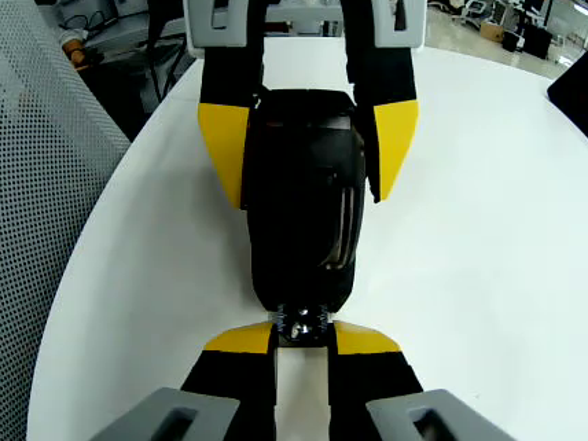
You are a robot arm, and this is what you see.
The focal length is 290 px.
the tape measure case at (307, 193) depth value	9.6cm.
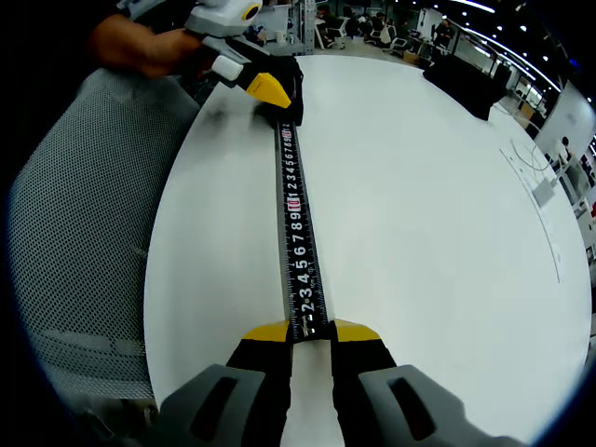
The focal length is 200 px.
the blade at (298, 233) depth value	14.4cm.
